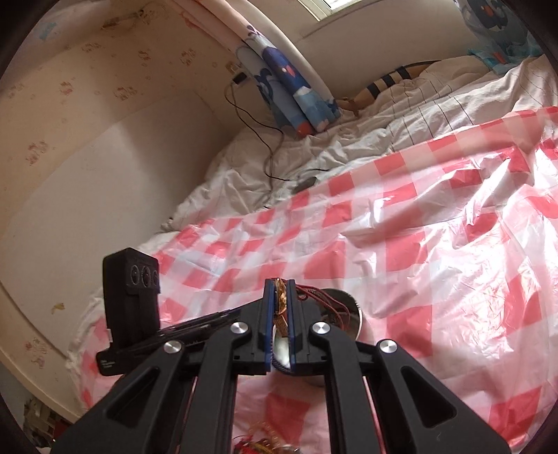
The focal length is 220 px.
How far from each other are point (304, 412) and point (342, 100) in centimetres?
90.0

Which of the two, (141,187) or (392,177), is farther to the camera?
(141,187)

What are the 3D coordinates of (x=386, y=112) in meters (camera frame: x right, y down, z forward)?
(0.317, -0.361, 0.506)

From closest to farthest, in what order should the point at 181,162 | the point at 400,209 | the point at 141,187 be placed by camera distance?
the point at 400,209
the point at 141,187
the point at 181,162

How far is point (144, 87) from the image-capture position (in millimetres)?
741

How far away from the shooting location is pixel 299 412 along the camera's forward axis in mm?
158

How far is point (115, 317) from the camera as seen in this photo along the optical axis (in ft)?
0.399

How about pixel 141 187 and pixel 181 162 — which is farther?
pixel 181 162

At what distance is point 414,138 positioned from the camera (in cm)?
38.3

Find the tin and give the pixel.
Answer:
[345,307]

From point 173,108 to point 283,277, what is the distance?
3.431 feet

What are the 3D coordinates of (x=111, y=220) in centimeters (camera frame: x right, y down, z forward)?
(-63.3, -5.4, 62.1)

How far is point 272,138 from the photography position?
2.441 feet

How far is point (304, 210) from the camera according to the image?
1.478 ft

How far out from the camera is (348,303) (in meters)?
0.198

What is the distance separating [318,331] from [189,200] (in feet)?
2.246

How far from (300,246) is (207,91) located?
1087mm

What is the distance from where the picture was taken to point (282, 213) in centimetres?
52.5
